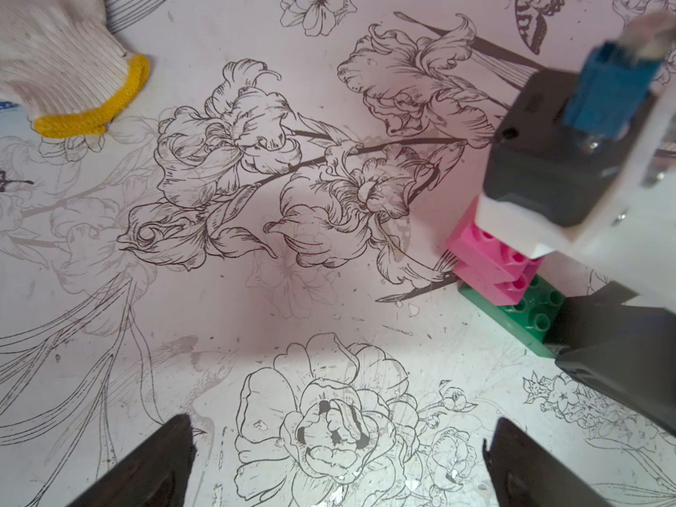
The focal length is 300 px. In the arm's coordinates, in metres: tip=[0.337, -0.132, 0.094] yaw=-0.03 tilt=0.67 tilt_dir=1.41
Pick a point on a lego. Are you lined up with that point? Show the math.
Lego: at (492, 260)
Spot straight below the gripper: (329, 385)
Error right in the picture ≈ 0.071 m
Error up in the picture ≈ 0.058 m
Picture right, in the arm's axes = (cos(yaw), sin(yaw)) = (cos(-0.03), sin(-0.03)) = (1.000, -0.030)
Picture up, in the arm's axes = (-sin(yaw), cos(yaw)) = (0.030, 1.000)
Move = error right × picture right + error up × picture up = 0.071 × (1.000, -0.030) + 0.058 × (0.030, 1.000) = (0.073, 0.056) m
Goal = tip + move = (0.337, -0.132) + (0.073, 0.056) = (0.410, -0.076) m
Distance to move = √(0.073² + 0.056²) = 0.092 m
Lined up (within 0.02 m)? 0.092 ≥ 0.02, so no
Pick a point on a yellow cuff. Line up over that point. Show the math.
Yellow cuff: at (65, 126)
Spot straight below the gripper: (329, 385)
Error right in the picture ≈ -0.147 m
Error up in the picture ≈ 0.135 m
Picture right, in the arm's axes = (cos(yaw), sin(yaw)) = (cos(-0.03), sin(-0.03)) = (1.000, -0.030)
Picture up, in the arm's axes = (-sin(yaw), cos(yaw)) = (0.030, 1.000)
Move = error right × picture right + error up × picture up = -0.147 × (1.000, -0.030) + 0.135 × (0.030, 1.000) = (-0.143, 0.139) m
Goal = tip + move = (0.337, -0.132) + (-0.143, 0.139) = (0.194, 0.007) m
Distance to move = √((-0.143)² + 0.139²) = 0.199 m
Lined up already (within 0.02 m)? 0.199 ≥ 0.02, so no
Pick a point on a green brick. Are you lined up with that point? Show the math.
Green brick: at (528, 318)
Spot straight below the gripper: (329, 385)
Error right in the picture ≈ 0.112 m
Error up in the picture ≈ 0.034 m
Picture right, in the arm's axes = (cos(yaw), sin(yaw)) = (cos(-0.03), sin(-0.03)) = (1.000, -0.030)
Picture up, in the arm's axes = (-sin(yaw), cos(yaw)) = (0.030, 1.000)
Move = error right × picture right + error up × picture up = 0.112 × (1.000, -0.030) + 0.034 × (0.030, 1.000) = (0.113, 0.031) m
Goal = tip + move = (0.337, -0.132) + (0.113, 0.031) = (0.450, -0.101) m
Distance to move = √(0.113² + 0.031²) = 0.117 m
Lined up (within 0.02 m)? 0.117 ≥ 0.02, so no
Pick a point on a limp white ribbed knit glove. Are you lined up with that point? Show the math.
Limp white ribbed knit glove: at (38, 54)
Spot straight below the gripper: (329, 385)
Error right in the picture ≈ -0.176 m
Error up in the picture ≈ 0.183 m
Picture right, in the arm's axes = (cos(yaw), sin(yaw)) = (cos(-0.03), sin(-0.03)) = (1.000, -0.030)
Picture up, in the arm's axes = (-sin(yaw), cos(yaw)) = (0.030, 1.000)
Move = error right × picture right + error up × picture up = -0.176 × (1.000, -0.030) + 0.183 × (0.030, 1.000) = (-0.171, 0.188) m
Goal = tip + move = (0.337, -0.132) + (-0.171, 0.188) = (0.166, 0.056) m
Distance to move = √((-0.171)² + 0.188²) = 0.254 m
Lined up (within 0.02 m)? 0.254 ≥ 0.02, so no
